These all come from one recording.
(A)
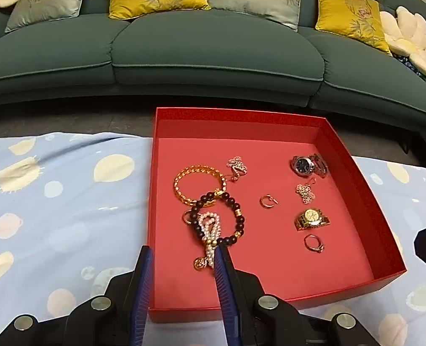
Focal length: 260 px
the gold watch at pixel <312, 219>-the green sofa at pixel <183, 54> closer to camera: gold watch
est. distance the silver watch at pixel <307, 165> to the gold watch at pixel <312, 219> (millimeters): 83
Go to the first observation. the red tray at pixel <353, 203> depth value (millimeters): 287
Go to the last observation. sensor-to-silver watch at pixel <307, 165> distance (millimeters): 319
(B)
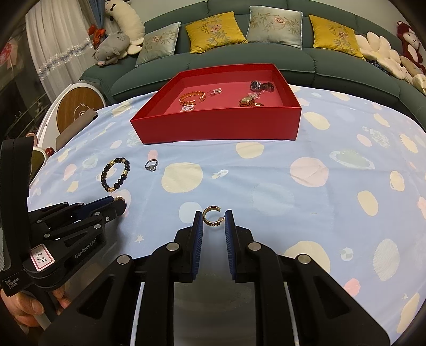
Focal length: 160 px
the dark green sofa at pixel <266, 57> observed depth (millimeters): 668
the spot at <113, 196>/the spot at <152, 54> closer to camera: spot at <113, 196>
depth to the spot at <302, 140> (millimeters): 195
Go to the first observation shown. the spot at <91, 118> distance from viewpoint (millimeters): 999
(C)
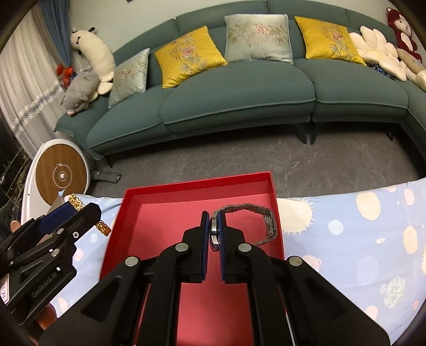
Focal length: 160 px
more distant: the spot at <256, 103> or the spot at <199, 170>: spot at <199, 170>
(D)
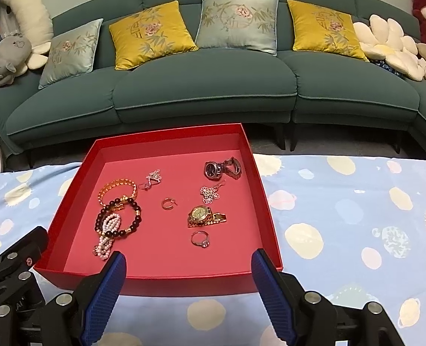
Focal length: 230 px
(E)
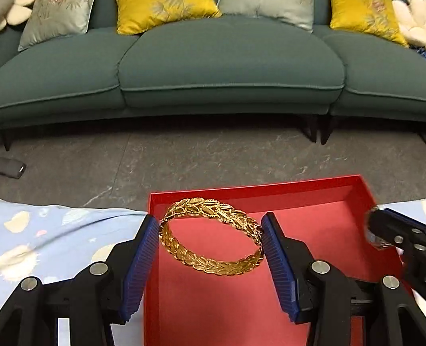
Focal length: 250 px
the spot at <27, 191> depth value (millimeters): 777
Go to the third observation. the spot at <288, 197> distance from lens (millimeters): 627
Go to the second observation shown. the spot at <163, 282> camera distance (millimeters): 54
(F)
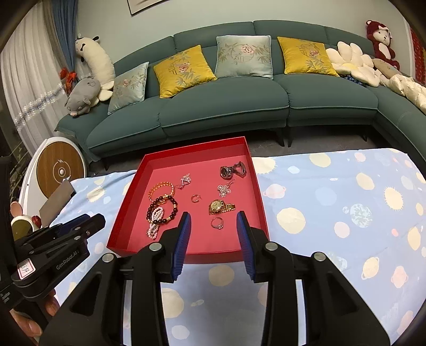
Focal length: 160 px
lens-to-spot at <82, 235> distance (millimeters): 108
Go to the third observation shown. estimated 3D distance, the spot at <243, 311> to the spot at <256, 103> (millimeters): 644
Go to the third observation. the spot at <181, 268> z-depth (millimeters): 68
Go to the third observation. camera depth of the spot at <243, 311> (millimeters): 139
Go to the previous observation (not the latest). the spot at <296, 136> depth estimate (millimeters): 972
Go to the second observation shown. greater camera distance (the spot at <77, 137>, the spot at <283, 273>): spot at <77, 137>
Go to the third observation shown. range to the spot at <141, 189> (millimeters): 255
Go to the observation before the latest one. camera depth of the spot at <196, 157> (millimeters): 892
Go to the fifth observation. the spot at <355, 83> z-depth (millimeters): 661
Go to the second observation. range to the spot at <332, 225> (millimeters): 118
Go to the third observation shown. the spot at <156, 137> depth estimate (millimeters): 817
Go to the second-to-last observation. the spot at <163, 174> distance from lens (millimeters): 839
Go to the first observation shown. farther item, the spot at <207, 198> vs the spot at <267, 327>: spot at <207, 198>
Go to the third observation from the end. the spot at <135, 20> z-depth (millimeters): 1002
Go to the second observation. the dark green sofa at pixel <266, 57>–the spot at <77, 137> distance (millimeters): 911
